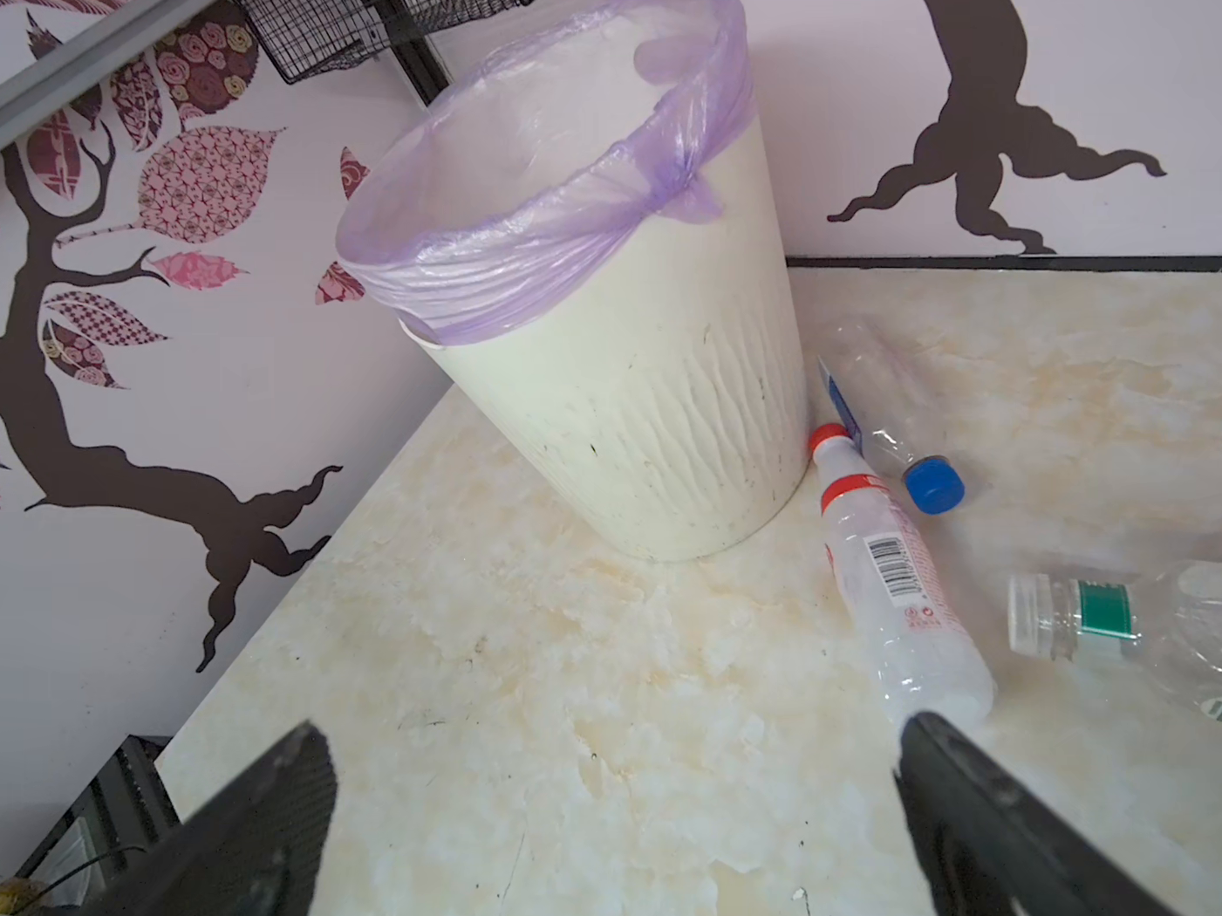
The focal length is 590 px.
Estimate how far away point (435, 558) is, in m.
0.581
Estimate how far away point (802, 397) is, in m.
0.431
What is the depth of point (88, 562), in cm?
57.4
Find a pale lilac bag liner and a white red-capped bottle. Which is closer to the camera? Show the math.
Pale lilac bag liner: pixel (472, 282), depth: about 26.5 cm
White red-capped bottle: pixel (931, 671), depth: about 29.2 cm
Depths: 26.5 < 29.2
Closer to the camera: pale lilac bag liner
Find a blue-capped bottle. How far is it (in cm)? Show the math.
Position in the image: (873, 384)
Edges: (835, 327), (948, 510)
Apparent size = sqrt((948 - 835)^2 + (510 - 327)^2) = 215 px
Real size: about 15.9 cm
Distance from the camera = focal length * real size / apparent size = 590 * 15.9 / 215 = 43.6 cm
